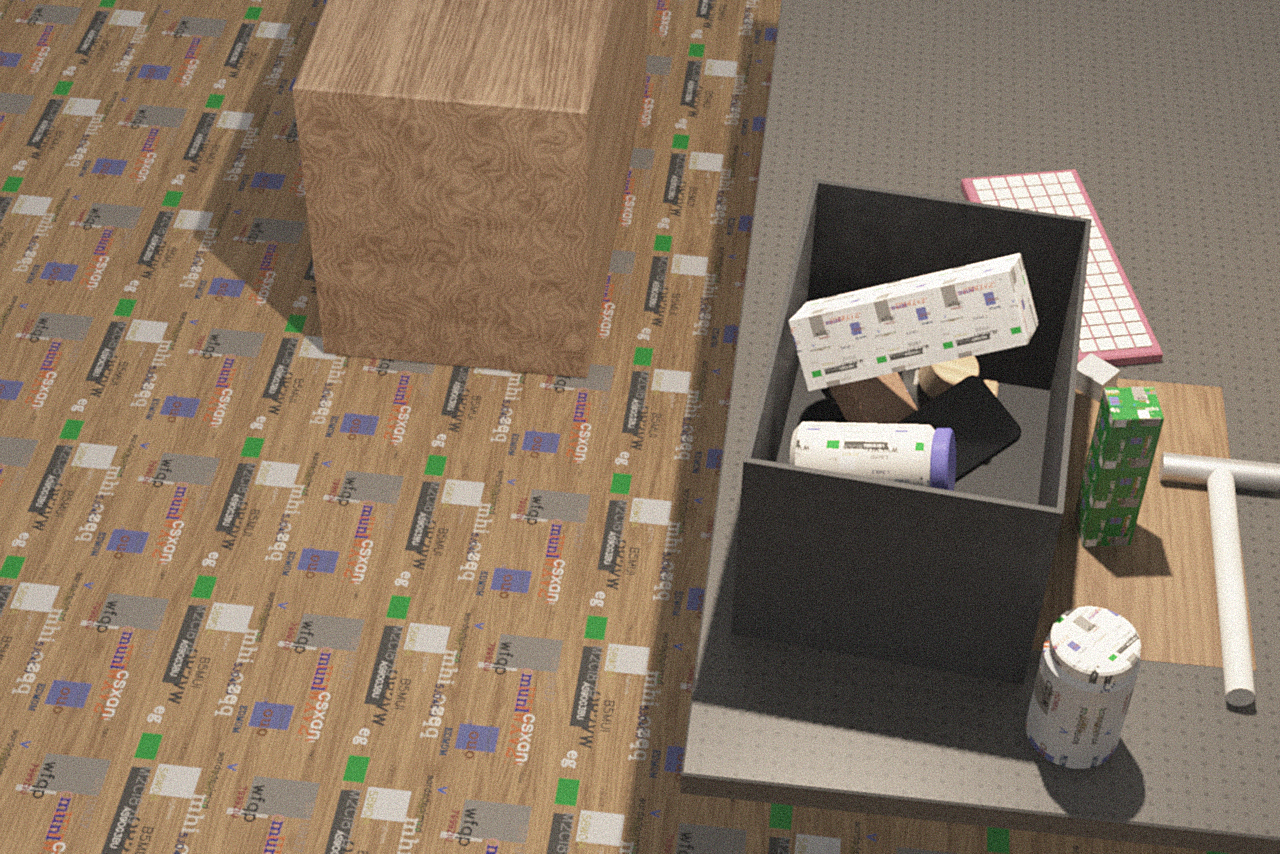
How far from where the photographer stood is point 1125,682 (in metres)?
1.737

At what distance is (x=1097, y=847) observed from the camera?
2.652 meters

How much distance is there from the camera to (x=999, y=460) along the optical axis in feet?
6.766

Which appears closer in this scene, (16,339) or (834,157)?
(834,157)

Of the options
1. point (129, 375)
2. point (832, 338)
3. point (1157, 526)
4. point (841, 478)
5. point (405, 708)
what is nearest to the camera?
point (841, 478)

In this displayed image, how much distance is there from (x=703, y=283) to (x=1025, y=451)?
1.368m

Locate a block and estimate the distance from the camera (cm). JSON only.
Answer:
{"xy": [1095, 376], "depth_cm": 211.7}

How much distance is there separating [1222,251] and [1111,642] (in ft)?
2.304

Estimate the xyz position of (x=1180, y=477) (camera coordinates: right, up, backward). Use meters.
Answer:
(0.512, -0.048, -2.035)

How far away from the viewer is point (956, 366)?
200.2 centimetres

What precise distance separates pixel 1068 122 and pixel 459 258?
3.244ft

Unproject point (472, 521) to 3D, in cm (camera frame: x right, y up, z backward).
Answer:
(-23.6, -13.3, -302.0)

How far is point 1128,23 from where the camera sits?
2.594 m

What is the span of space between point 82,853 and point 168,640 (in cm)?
34.0

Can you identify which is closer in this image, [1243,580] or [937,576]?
[937,576]

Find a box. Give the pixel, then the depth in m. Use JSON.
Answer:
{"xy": [1118, 465], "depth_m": 1.913}

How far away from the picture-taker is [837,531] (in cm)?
178.7

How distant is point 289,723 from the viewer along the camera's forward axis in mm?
2765

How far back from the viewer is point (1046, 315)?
6.778 feet
